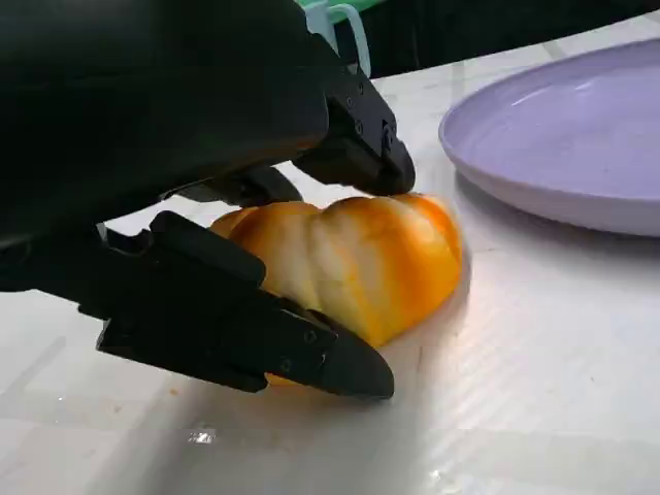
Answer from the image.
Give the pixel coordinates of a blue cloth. This image doesn't seem to have a blue cloth in it.
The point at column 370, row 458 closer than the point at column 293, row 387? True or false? true
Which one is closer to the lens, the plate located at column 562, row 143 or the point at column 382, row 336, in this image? The point at column 382, row 336 is nearer the lens.
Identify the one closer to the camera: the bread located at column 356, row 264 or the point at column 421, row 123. I'd say the bread located at column 356, row 264.
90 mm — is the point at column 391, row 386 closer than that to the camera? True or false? false
